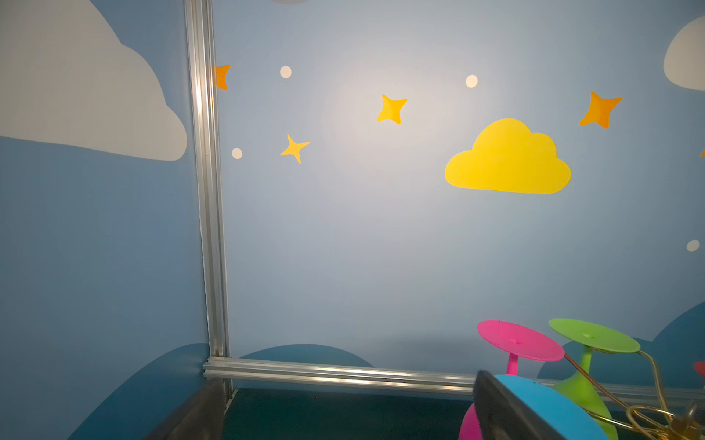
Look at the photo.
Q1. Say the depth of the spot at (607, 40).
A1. 44.1 cm, roughly.

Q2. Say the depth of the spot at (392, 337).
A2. 58.1 cm, roughly.

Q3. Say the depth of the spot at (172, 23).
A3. 39.9 cm, roughly.

